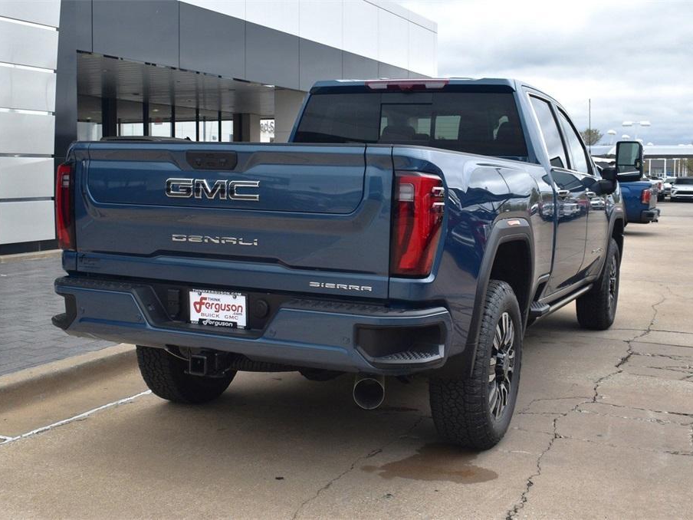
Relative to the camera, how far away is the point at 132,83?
2049 centimetres

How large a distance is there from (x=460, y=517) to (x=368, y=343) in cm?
87

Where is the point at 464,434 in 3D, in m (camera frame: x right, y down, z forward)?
(0.62, 0.91, 4.44)

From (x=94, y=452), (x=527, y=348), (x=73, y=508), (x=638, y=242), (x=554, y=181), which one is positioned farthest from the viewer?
(x=638, y=242)

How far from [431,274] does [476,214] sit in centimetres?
52

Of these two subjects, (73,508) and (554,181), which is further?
(554,181)

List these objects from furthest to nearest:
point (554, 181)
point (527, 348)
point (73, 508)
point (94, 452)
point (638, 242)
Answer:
point (638, 242)
point (527, 348)
point (554, 181)
point (94, 452)
point (73, 508)

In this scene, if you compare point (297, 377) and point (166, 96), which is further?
point (166, 96)

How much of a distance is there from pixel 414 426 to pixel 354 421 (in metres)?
0.38

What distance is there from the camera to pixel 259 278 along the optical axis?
4.02 metres

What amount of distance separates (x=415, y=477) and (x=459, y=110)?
8.82 feet

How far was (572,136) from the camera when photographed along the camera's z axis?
7.16 m

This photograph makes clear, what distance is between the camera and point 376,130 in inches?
239

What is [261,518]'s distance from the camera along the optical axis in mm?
3729

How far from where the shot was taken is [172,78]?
63.6 feet

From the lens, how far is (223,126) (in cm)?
2964

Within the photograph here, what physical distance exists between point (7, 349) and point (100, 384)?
0.90 m

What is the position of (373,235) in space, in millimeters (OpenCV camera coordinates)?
(121, -111, 3765)

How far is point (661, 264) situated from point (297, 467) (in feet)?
39.3

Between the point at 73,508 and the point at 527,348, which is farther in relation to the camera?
the point at 527,348

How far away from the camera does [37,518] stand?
12.3ft

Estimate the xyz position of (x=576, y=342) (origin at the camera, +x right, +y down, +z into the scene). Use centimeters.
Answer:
(208, 75, 768)

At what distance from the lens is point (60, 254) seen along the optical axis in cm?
1333
